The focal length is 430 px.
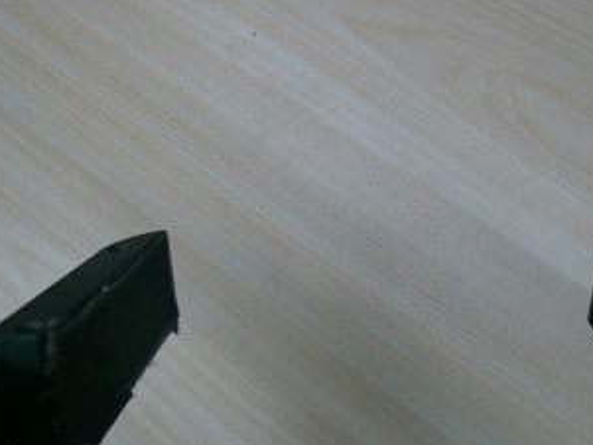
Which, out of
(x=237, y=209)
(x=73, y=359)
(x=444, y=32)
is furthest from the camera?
(x=444, y=32)

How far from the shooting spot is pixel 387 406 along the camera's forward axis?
156 mm

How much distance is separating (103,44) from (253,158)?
9.7 cm

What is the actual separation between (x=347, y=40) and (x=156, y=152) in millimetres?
105

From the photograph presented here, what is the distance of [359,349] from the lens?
0.16 m

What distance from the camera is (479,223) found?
0.17m

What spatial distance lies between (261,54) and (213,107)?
0.04 m

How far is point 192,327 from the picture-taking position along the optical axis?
17.0 cm

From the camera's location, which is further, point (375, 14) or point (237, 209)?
point (375, 14)

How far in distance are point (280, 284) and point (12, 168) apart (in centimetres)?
12.8

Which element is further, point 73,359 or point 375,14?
point 375,14

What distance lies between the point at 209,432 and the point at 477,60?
201 millimetres

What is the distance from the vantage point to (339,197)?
0.600 feet

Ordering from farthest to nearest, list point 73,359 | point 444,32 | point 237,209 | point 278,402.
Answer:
point 444,32
point 237,209
point 278,402
point 73,359

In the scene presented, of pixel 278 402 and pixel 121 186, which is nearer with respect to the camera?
pixel 278 402

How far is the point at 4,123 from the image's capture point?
0.674ft

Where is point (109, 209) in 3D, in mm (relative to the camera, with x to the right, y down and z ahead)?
(-78, -5, 188)

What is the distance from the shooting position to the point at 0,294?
180 millimetres

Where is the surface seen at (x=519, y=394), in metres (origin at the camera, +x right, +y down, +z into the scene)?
(0.084, 0.065, 0.154)

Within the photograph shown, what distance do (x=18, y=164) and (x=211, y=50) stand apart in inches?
3.90

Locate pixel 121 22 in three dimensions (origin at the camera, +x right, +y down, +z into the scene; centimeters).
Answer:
(-8.6, -9.9, 21.9)

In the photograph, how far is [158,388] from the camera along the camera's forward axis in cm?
16.4

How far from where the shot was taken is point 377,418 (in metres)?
0.15
